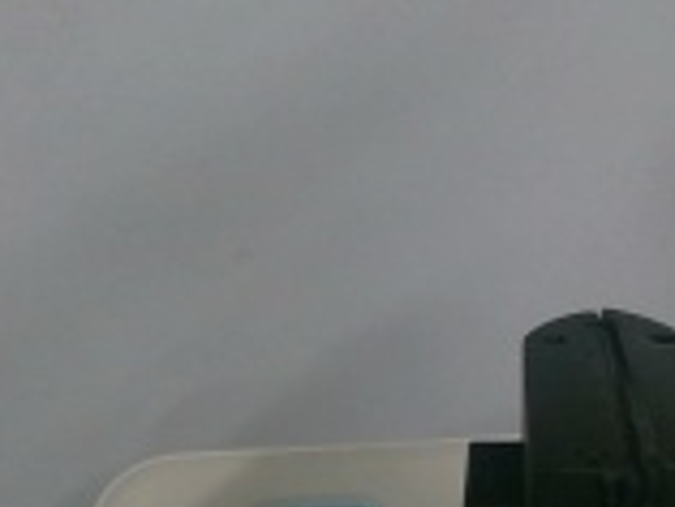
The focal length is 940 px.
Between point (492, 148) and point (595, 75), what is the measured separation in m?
0.031

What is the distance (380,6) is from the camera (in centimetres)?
21.5

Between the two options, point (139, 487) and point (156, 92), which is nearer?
point (139, 487)

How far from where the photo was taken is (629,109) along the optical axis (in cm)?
19.9

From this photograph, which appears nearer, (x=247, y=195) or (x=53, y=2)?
(x=247, y=195)

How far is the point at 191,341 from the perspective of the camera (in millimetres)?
181

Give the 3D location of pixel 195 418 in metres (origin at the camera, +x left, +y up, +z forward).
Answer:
(0.025, -0.030, 0.174)

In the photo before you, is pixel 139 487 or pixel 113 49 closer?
pixel 139 487

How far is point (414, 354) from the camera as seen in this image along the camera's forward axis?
0.177 m

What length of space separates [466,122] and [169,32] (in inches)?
2.62

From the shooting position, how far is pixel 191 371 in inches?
7.02

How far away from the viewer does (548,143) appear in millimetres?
197

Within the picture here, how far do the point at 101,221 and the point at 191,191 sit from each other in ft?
0.059

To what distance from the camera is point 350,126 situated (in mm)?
201

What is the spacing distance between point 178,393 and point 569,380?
0.102 m

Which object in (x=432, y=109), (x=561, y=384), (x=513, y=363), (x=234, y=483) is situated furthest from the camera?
(x=432, y=109)

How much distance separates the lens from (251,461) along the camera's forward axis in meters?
0.139

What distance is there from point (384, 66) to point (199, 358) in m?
0.075

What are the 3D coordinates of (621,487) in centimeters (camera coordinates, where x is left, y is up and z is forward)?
(-2.3, -1.9, 7.3)

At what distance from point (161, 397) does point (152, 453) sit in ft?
0.034

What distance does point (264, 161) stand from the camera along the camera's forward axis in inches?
7.81

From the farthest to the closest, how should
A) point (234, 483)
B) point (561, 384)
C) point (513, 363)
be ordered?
point (513, 363) → point (234, 483) → point (561, 384)

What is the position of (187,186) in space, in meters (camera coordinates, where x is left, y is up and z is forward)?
(0.029, 0.013, 0.196)
